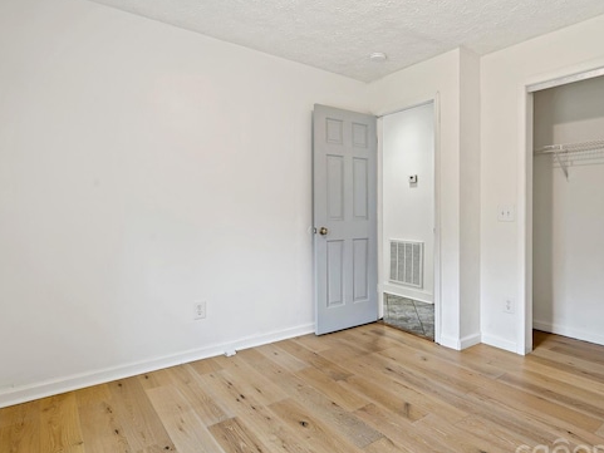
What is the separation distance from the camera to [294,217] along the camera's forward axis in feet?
11.4

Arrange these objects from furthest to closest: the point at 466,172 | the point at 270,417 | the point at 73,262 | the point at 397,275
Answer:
the point at 397,275
the point at 466,172
the point at 73,262
the point at 270,417

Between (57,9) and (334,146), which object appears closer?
(57,9)

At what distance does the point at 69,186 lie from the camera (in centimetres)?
254

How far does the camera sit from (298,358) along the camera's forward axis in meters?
2.99

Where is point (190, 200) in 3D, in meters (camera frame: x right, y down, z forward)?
(-0.82, -0.20, 2.95)

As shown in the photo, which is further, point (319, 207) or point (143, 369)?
point (319, 207)

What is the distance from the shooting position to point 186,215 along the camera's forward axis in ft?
9.62

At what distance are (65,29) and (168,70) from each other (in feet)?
2.04

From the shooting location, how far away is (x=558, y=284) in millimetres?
3314

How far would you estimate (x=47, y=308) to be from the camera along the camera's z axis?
250 centimetres

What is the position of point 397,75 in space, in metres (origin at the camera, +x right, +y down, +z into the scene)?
(0.92, -1.44, 3.55)

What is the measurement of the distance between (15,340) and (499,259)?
339cm

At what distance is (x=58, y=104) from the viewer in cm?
250

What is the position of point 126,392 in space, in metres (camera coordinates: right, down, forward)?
(-1.09, 1.04, 2.52)

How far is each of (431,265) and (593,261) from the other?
5.88ft

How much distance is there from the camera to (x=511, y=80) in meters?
2.92

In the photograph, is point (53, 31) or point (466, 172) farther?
point (466, 172)

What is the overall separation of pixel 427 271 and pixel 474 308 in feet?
5.02

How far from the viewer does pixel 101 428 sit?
6.97ft

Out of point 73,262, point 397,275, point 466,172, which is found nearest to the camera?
point 73,262

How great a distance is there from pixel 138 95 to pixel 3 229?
45.5 inches

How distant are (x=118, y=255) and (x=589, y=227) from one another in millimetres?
3727
